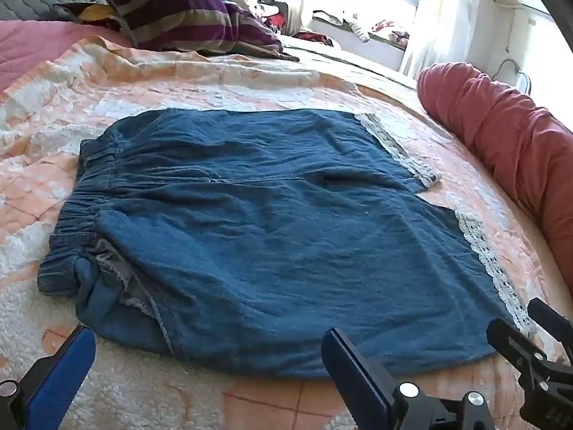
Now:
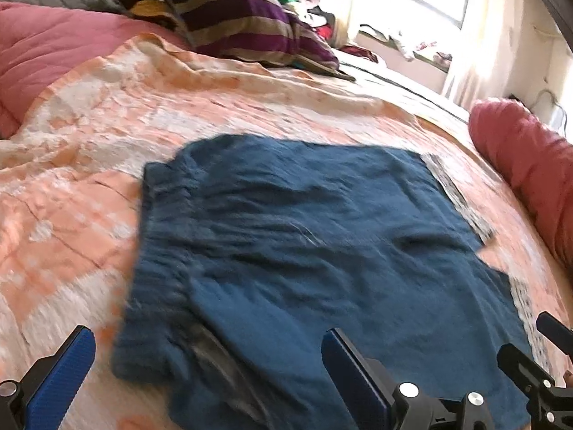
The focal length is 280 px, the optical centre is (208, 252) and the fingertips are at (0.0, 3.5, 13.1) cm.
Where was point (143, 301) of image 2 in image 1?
[63, 230]
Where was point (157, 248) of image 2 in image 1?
[80, 195]
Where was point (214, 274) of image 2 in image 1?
[122, 208]
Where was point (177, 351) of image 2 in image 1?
[84, 261]
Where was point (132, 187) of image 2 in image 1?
[71, 162]
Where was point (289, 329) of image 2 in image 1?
[186, 244]
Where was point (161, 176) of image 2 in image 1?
[93, 149]
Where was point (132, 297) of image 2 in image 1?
[56, 229]
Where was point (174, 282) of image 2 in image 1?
[89, 215]
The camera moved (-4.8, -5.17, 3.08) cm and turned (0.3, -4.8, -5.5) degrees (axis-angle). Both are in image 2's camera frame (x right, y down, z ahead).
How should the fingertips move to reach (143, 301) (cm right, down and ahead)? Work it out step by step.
Same point in image 1: (63, 230)
Lens distortion: noticeable, but triangulation still works here
Corrected for the turn = (63, 230) rotated by (-0.3, 4.8, 5.5) degrees = (94, 220)
Disparity in y = 220 - 301 = -81 px
Pixels from centre = 220 - 252 = -32 px
Depth = (focal length * move down - pixels from centre * move ahead) / disparity = (280 * (-5.17) - (-32) * 3.08) / (-81) = (-1447.6 - (-98.56)) / (-81) = -1349.04 / (-81) = 16.7 cm
Right of the camera = (x - centre x) * depth / focal length = (143 - 208) * 16.7 / 280 = -3.9 cm
Down from the camera = (y - centre y) * depth / focal length = (301 - 252) * 16.7 / 280 = 2.9 cm
Offset = (right, down, depth) - fingertips = (-3.9, 2.9, 16.7) - (0.0, 3.5, 13.1) = (-3.9, -0.6, 3.6) cm
If I closed now, would that point be between the fingertips? no
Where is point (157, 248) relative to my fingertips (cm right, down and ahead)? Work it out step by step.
Same point in image 1: (80, 195)
Lens distortion: too large to triangulate
Depth by eye ~ 19.0 cm
Right of the camera = (x - centre x) * depth / focal length = (157 - 208) * 19.0 / 280 = -3.5 cm
Down from the camera = (y - centre y) * depth / focal length = (248 - 252) * 19.0 / 280 = -0.3 cm
Offset = (right, down, depth) - fingertips = (-3.5, -0.3, 19.0) - (0.0, 3.5, 13.1) = (-3.5, -3.8, 5.9) cm
If I closed now, would that point be between the fingertips? no
